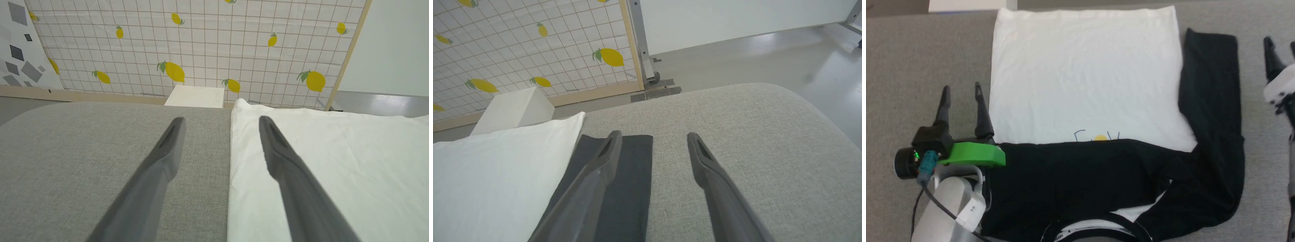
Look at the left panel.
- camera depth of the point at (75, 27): 0.736 m.
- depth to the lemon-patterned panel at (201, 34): 0.712 m.
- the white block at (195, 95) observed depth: 0.796 m.
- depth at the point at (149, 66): 0.816 m.
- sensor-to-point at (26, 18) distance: 0.723 m.
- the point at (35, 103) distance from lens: 0.974 m.
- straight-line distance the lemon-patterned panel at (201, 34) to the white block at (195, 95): 0.243 m.
